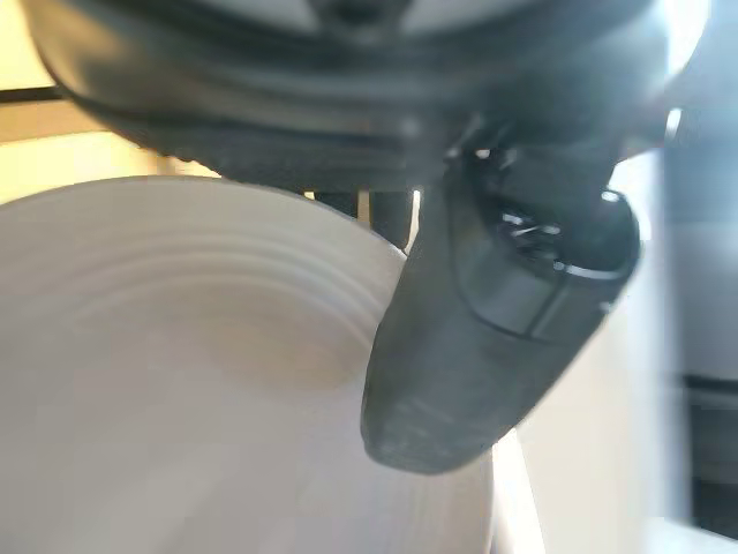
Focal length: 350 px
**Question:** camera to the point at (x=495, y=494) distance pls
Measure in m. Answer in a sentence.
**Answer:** The distance between the lens and the point at (x=495, y=494) is 0.09 m.

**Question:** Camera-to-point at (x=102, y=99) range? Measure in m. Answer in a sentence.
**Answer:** The point at (x=102, y=99) has a depth from the camera of 0.07 m.

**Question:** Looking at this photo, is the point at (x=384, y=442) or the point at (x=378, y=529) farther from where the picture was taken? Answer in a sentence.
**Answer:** Measured from the camera, the farther of the point at (x=384, y=442) and the point at (x=378, y=529) is the point at (x=378, y=529).

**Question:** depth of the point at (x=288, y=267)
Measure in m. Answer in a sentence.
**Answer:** The range from the camera to the point at (x=288, y=267) is 0.10 m.

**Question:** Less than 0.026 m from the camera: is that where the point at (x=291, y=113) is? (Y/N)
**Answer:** N

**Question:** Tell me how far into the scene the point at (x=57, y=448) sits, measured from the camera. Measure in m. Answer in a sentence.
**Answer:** The z-distance from the camera to the point at (x=57, y=448) is 0.09 m.

